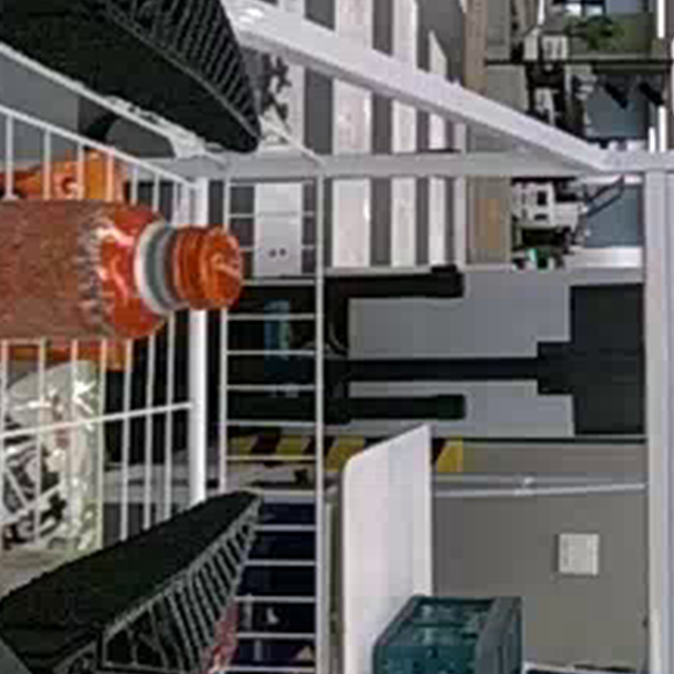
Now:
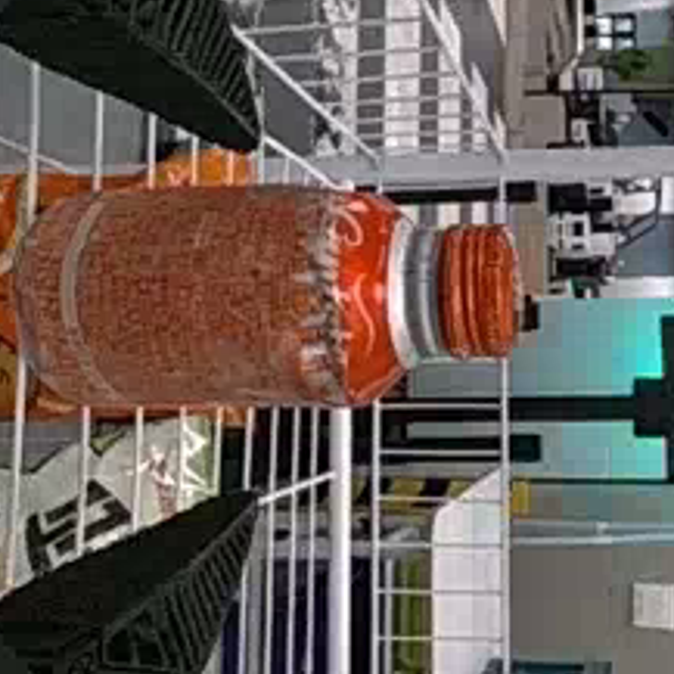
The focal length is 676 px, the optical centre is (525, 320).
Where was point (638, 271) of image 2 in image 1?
[607, 241]
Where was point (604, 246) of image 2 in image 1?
[568, 216]
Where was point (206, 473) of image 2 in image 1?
[93, 405]
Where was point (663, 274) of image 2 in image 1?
[630, 244]
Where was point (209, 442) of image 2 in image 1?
[96, 381]
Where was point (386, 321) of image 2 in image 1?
[135, 287]
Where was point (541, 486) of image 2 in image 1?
[477, 444]
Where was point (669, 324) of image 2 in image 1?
[577, 292]
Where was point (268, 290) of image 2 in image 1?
[58, 268]
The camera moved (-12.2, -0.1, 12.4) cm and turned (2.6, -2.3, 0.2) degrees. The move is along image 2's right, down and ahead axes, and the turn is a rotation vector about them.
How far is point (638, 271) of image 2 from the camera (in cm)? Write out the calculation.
Match in image 1: (607, 241)
Lens distortion: small
Corrected for the turn = (607, 241) rotated by (-2.6, 2.3, -0.2) degrees = (634, 271)
Parallax in x = 634 − 638 = -4 px, too small to triangulate
Depth ≈ 812.0 cm
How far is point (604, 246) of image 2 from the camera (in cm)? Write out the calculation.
Match in image 1: (568, 216)
Lens distortion: small
Corrected for the turn = (568, 216) rotated by (-2.6, 2.3, -0.2) degrees = (595, 247)
Parallax in x = 595 − 604 = -9 px, too small to triangulate
Depth ≈ 820.7 cm
